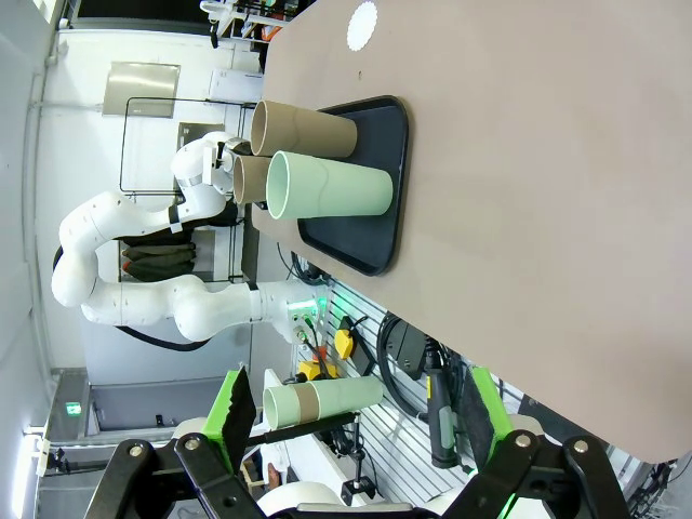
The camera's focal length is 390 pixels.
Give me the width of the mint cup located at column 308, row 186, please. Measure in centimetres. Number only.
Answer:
7.1
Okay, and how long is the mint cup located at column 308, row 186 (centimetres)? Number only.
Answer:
17.3
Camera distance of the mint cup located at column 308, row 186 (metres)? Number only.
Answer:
0.460
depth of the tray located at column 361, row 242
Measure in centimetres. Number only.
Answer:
61.1
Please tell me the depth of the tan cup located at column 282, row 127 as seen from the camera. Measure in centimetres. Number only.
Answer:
54.1
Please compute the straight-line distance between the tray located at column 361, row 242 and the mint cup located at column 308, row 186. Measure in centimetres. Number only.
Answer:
17.6
